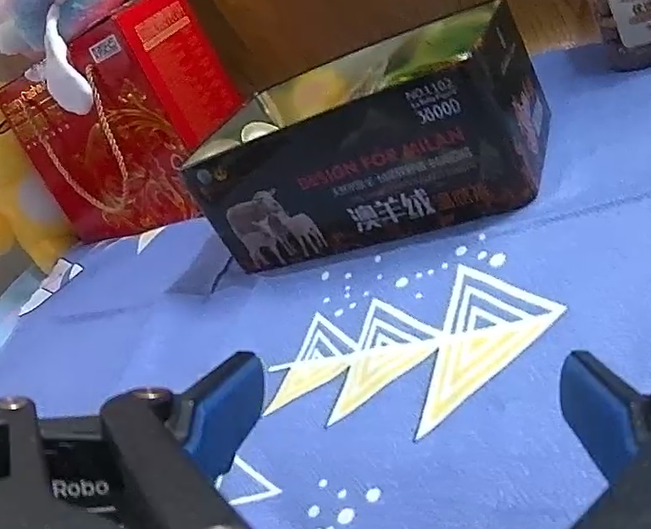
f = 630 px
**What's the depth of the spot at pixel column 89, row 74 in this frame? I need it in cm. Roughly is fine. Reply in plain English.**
About 49 centimeters.

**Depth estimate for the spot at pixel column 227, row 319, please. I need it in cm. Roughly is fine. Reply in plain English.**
Approximately 38 centimeters.

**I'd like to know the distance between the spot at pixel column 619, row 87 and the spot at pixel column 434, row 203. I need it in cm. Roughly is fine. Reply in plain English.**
15 centimeters or so.

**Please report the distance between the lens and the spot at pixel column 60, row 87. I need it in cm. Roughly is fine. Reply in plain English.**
About 47 centimeters.

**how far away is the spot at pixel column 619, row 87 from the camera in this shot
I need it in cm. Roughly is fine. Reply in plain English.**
Around 35 centimeters.

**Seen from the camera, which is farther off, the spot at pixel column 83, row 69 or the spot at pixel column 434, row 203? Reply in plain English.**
Looks like the spot at pixel column 83, row 69.

